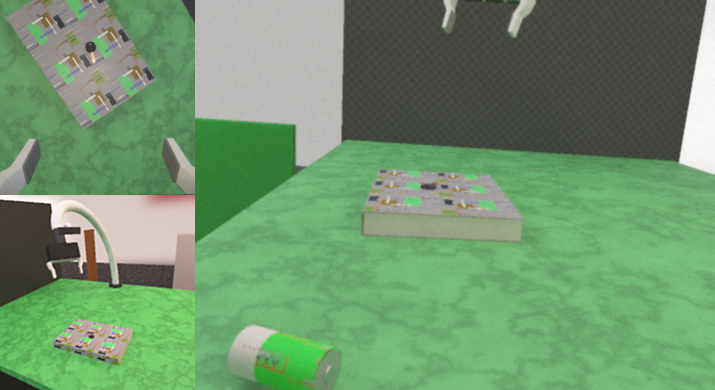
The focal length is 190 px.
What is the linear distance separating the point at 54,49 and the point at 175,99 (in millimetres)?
258

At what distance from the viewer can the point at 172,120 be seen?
376mm

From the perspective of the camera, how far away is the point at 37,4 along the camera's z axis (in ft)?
1.104

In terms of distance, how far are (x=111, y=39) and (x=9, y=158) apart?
300 millimetres

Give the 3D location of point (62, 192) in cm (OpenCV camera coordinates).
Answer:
(-6.9, 19.0, 37.6)

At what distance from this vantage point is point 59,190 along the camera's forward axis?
376 millimetres

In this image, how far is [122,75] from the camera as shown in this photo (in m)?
0.345

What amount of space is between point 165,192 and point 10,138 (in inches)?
13.12

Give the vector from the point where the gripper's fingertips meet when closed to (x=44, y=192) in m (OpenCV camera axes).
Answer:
(-0.108, 0.151, 0.232)

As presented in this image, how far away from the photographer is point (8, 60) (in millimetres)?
364

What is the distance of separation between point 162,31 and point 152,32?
0.069ft

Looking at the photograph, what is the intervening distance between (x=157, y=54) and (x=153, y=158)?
21.1 cm

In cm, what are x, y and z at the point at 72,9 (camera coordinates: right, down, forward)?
(-4.4, -15.9, 33.8)

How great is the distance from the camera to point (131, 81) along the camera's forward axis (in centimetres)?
34.6

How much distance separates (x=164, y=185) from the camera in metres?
0.381

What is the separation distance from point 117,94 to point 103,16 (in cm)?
14.5

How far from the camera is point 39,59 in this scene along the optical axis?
0.340 m

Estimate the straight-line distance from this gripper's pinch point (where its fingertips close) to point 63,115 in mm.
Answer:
238

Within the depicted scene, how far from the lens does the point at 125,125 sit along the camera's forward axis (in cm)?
37.4

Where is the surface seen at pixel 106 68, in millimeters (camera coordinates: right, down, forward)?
(16, -53, 344)
